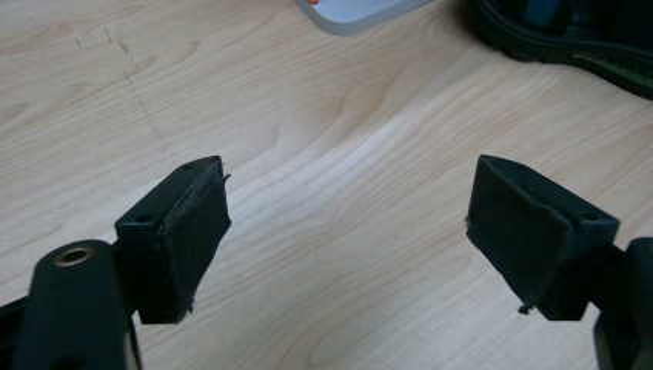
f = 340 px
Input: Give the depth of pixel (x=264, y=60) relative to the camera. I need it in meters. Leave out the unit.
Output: 0.243
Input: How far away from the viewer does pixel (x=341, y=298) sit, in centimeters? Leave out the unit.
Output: 17.3
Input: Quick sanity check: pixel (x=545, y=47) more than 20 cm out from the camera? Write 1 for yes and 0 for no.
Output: 1
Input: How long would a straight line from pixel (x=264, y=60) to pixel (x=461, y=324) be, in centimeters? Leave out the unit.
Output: 21.1
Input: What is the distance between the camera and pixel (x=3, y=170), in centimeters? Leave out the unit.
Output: 19.3
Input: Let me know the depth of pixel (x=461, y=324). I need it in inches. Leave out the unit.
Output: 6.7
